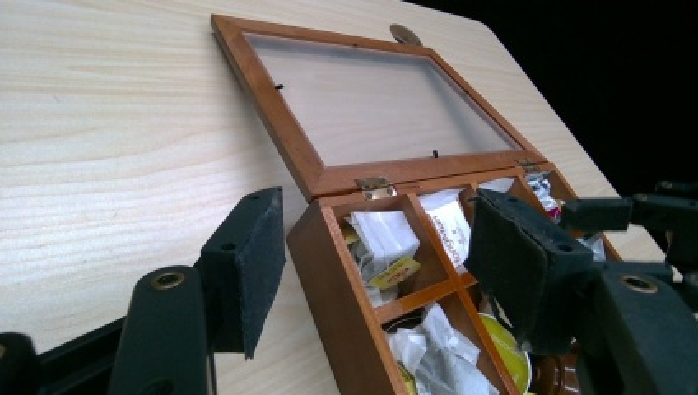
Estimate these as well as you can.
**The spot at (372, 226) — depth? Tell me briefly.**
The spot at (372, 226) is at a depth of 201mm.

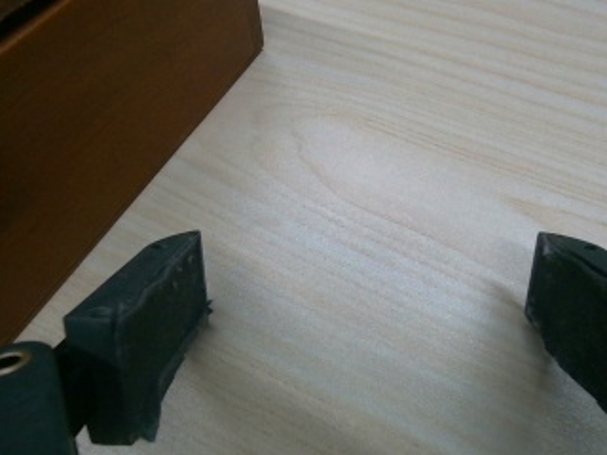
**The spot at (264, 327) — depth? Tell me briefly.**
The spot at (264, 327) is at a depth of 101mm.

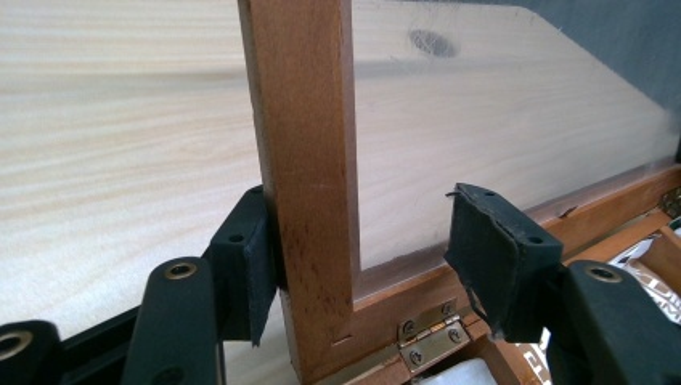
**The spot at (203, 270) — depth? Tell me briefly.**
The spot at (203, 270) is at a depth of 65mm.

